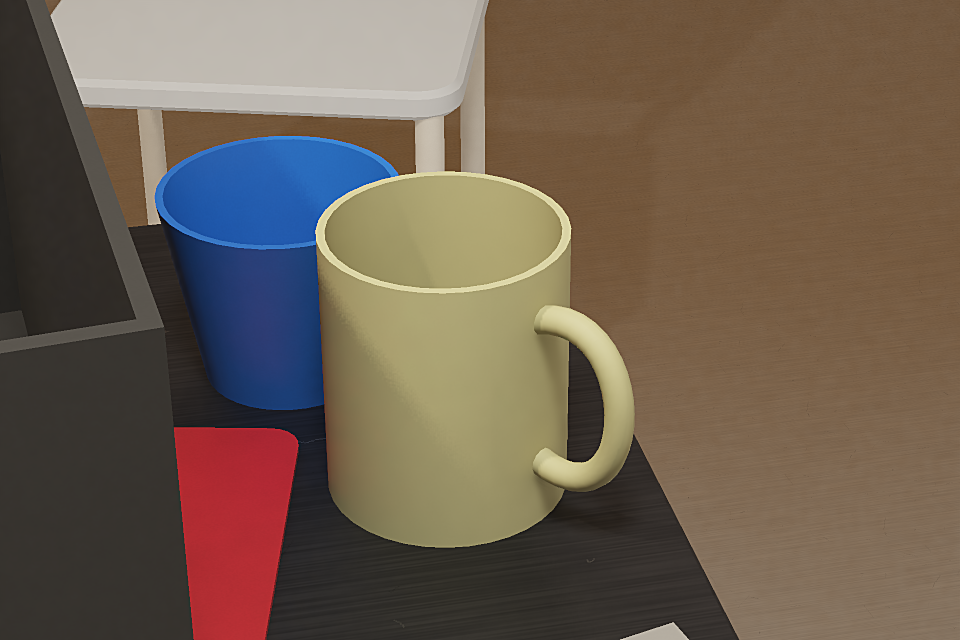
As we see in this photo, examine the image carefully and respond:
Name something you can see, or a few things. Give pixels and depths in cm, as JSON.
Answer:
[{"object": "mug", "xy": [455, 361], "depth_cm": 69.6}]

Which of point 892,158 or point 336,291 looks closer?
point 336,291

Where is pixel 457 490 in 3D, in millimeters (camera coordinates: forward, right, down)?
(722, -8, 58)

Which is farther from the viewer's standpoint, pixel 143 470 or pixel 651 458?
pixel 651 458

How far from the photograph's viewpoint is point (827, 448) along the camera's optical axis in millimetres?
2313

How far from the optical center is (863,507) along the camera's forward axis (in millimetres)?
2220

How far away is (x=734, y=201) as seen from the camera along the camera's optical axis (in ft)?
9.213

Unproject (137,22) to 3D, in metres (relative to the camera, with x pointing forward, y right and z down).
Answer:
(2.160, -0.346, -0.301)

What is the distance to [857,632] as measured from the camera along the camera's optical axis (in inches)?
80.51

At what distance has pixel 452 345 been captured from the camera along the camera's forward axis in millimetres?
693

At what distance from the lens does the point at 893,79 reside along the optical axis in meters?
3.136

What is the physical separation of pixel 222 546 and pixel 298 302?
97 mm

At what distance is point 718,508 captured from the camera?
2219 mm

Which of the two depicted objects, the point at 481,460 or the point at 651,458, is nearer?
the point at 481,460

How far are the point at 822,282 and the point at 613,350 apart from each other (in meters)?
1.969

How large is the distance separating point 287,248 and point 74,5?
1513mm

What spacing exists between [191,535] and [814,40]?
2.644 m

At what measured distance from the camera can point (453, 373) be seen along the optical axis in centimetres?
69.8
